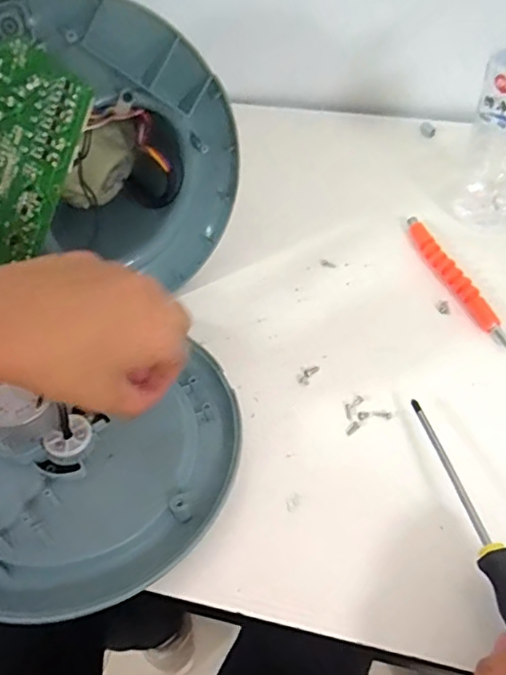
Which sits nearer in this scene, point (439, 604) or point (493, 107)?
point (439, 604)

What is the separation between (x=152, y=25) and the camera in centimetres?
40.4

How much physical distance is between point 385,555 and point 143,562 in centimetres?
16.0

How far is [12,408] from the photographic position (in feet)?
1.294

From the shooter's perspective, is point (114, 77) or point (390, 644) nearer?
point (390, 644)

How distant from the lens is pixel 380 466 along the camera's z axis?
1.334 feet

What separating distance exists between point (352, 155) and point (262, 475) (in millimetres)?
396

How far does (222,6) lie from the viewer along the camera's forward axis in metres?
0.652

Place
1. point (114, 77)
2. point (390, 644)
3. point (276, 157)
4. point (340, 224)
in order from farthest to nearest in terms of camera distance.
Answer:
point (276, 157) > point (340, 224) > point (114, 77) > point (390, 644)

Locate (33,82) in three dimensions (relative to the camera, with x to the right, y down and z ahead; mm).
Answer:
(-136, -157, 373)

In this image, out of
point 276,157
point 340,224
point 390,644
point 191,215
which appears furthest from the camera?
point 276,157

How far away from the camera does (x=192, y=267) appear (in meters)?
0.531

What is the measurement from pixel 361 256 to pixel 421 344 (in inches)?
4.74

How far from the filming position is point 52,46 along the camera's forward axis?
38.9 cm

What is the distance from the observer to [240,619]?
13.75 inches

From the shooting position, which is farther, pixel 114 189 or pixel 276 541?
pixel 114 189

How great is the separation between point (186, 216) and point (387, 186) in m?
0.223

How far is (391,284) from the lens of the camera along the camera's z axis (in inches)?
20.59

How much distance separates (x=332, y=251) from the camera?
0.554 meters

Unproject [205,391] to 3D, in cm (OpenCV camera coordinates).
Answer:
(-3.7, 4.3, 44.2)

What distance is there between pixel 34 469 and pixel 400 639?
0.882ft

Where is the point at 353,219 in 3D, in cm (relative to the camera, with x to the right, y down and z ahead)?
(10.2, -11.7, 57.7)

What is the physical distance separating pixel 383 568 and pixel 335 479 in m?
0.070
